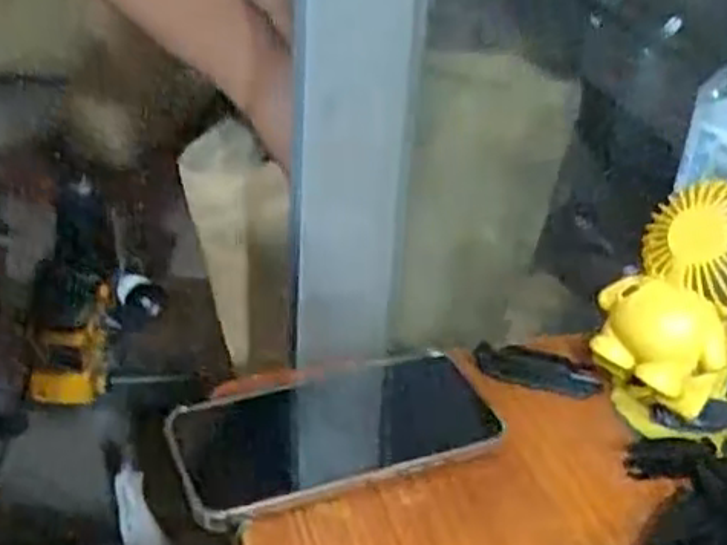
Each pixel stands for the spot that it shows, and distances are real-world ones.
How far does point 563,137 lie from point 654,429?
39.0cm

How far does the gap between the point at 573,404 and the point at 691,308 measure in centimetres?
11.6

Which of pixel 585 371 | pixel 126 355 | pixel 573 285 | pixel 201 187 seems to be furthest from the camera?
pixel 126 355

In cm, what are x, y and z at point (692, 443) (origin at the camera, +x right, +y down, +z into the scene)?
(17.6, 9.1, 49.7)

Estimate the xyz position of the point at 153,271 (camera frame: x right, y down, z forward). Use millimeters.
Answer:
(-308, -1, 1391)

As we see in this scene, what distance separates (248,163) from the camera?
27.61 inches

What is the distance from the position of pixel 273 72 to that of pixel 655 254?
1.064 ft

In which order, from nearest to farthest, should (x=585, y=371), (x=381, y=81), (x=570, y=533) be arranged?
(x=570, y=533)
(x=585, y=371)
(x=381, y=81)

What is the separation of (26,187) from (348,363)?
3.734 feet

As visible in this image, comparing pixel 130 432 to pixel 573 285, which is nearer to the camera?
pixel 573 285

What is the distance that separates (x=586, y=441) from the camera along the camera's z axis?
520 mm

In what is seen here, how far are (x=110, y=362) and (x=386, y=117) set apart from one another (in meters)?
0.761

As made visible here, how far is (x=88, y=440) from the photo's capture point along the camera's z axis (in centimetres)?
135.1

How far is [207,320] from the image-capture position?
4.322 ft

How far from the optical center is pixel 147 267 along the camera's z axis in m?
1.399

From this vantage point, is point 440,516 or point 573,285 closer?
point 440,516

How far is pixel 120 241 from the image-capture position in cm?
142.7

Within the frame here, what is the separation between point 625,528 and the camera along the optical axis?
46.1 centimetres

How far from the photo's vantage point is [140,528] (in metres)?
0.959

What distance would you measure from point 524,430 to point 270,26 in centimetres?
33.9

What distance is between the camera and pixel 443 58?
0.779m

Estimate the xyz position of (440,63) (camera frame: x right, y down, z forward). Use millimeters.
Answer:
(64, -175, 787)

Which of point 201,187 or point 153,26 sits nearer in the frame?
point 153,26
